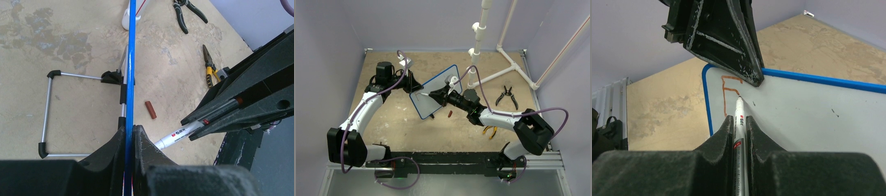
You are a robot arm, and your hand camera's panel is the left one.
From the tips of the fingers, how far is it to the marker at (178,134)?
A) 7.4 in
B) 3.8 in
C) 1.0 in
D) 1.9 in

D

